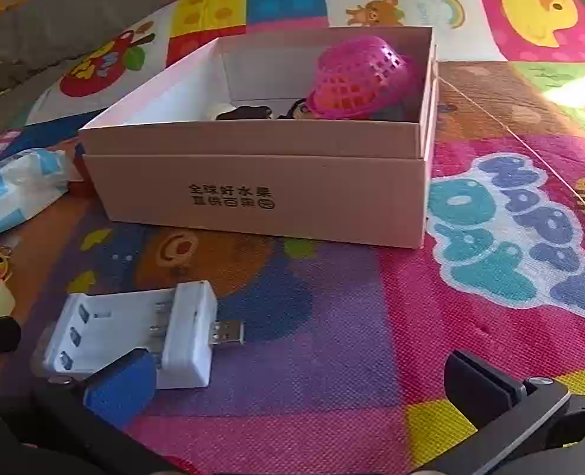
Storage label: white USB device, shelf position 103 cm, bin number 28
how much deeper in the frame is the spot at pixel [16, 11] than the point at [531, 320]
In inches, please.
41.0

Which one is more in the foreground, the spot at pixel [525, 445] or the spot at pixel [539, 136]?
spot at pixel [525, 445]

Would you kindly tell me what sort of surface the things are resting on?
They are resting on a brightly coloured, patterned fabric-like covering.

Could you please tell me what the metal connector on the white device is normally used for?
It is a USB plug, normally used to connect a device to a USB port for power or data.

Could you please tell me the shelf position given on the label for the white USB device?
103 cm

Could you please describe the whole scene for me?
An open pink box with Chinese characters on its front holds a bright pink perforated item and some dark items. In front of it lies a white plastic device with a metal USB connector, and the dark gripper fingers show at the bottom corners. Everything rests on a colourful patterned covering, with a pale blue and white packet at the left edge.

